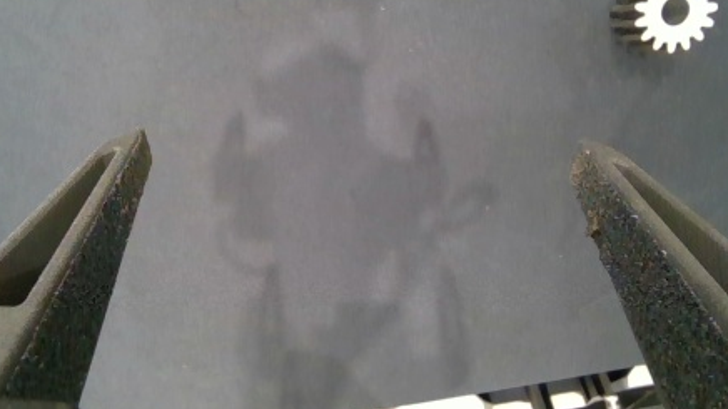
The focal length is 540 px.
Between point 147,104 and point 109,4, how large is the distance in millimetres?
59

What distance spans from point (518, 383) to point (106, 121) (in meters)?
0.31

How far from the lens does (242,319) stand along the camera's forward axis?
1.131 feet

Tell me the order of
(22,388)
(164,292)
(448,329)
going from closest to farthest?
(22,388)
(164,292)
(448,329)

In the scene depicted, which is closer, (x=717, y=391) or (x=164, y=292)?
(x=717, y=391)

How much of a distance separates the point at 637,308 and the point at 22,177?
0.32 metres

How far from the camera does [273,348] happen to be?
1.154 ft

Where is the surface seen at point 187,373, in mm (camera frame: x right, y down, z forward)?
(-115, 110, 352)

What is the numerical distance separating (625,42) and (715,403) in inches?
10.89

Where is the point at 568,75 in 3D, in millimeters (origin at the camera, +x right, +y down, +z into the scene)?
(117, -74, 318)

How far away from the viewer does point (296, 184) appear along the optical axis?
32.3 centimetres

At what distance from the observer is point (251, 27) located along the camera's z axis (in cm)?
29.4

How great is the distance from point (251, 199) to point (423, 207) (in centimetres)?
10.4

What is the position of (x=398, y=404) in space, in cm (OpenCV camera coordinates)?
(2.2, 13.2, 37.1)

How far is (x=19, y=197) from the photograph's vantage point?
0.31m

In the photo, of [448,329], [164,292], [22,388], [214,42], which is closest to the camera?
[22,388]

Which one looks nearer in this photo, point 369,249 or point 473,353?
point 369,249

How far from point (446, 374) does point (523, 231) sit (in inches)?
4.22

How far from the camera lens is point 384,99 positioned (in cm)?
31.3

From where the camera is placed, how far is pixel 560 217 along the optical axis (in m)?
0.34

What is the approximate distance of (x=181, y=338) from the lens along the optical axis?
1.130ft

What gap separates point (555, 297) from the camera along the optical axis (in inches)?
14.11

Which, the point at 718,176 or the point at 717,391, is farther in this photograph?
the point at 718,176
